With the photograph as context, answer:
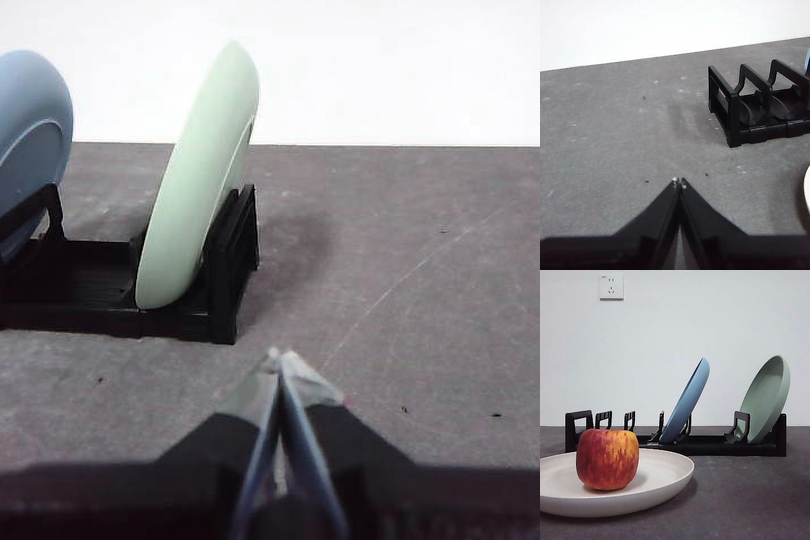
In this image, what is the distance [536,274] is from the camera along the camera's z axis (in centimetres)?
42.8

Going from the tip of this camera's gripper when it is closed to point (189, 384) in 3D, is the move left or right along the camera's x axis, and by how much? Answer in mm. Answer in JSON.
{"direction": "left", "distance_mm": 55}

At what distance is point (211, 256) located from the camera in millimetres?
334

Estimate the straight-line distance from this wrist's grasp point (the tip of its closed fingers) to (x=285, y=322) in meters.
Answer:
0.252

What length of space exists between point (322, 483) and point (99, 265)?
0.421m

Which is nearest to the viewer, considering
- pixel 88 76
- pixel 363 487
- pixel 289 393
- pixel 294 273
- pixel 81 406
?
pixel 363 487

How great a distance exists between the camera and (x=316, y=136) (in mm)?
763

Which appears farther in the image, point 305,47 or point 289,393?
point 305,47

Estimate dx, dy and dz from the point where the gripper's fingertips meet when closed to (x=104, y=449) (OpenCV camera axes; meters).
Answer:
(-0.096, 0.076, 0.156)

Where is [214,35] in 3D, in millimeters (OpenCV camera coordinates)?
(-78, -328, 712)

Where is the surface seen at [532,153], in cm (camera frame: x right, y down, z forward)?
(36.2, -16.1, 69.4)

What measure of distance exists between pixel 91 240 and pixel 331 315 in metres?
0.270

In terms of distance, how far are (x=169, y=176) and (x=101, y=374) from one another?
151 mm

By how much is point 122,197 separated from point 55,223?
0.164 meters

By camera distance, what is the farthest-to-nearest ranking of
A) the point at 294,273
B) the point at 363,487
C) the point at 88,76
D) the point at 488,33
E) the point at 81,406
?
the point at 88,76, the point at 488,33, the point at 294,273, the point at 81,406, the point at 363,487

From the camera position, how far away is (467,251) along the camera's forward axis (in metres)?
0.466

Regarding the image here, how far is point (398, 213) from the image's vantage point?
0.546 metres

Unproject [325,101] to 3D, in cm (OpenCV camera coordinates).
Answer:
(7.9, -24.5, 73.6)

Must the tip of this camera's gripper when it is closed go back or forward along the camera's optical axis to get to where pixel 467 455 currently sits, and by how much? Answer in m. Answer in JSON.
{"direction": "forward", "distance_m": 0.141}

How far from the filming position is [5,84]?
32.2 centimetres

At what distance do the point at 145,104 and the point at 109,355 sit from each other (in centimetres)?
52.3

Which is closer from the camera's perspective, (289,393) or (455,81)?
(289,393)

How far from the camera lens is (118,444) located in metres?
0.292

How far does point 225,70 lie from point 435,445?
0.244 m

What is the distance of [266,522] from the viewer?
10.8 centimetres

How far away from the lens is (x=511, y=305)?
15.38 inches

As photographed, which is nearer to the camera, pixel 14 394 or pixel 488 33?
pixel 14 394
